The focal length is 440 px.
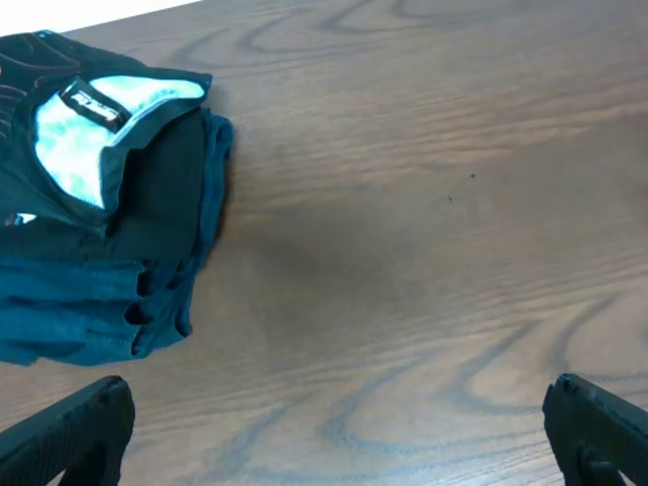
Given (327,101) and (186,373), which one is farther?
(327,101)

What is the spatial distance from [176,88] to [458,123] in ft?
0.982

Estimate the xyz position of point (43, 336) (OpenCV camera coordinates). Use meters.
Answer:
(-0.242, 0.081, 0.386)

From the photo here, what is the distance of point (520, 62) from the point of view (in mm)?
519

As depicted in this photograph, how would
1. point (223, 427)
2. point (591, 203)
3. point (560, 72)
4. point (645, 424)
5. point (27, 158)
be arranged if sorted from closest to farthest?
point (645, 424), point (27, 158), point (223, 427), point (591, 203), point (560, 72)

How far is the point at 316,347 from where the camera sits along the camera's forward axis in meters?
0.403

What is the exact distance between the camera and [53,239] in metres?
0.354

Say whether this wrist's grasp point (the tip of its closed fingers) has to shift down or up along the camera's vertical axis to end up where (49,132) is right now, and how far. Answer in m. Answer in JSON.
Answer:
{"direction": "up", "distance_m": 0.120}

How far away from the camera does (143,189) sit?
385mm

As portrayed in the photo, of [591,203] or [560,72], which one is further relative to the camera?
[560,72]

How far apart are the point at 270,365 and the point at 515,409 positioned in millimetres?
217

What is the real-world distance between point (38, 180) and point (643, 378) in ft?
1.725

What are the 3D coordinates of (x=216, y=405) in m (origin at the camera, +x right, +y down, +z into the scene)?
(-0.094, 0.144, 0.389)

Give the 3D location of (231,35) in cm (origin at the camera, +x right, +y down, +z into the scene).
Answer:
(-11.8, -26.5, 56.4)

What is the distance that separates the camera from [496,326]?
399 millimetres

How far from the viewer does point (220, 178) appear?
0.428 metres

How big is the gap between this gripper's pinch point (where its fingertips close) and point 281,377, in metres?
0.314

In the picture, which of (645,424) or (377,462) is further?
(377,462)

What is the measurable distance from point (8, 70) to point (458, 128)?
0.430 metres

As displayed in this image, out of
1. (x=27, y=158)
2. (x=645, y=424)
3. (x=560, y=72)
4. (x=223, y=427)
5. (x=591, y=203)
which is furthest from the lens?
(x=560, y=72)

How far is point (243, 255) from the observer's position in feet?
1.456

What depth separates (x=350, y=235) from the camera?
0.445 meters

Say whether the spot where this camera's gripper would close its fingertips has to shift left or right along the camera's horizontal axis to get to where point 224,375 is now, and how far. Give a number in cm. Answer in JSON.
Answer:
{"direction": "left", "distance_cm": 9.2}

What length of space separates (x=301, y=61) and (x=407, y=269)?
29.4cm

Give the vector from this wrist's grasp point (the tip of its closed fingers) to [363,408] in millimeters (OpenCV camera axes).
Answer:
(32, 110, 284)

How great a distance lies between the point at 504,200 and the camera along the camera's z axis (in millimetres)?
448

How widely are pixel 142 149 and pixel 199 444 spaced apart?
0.261 meters
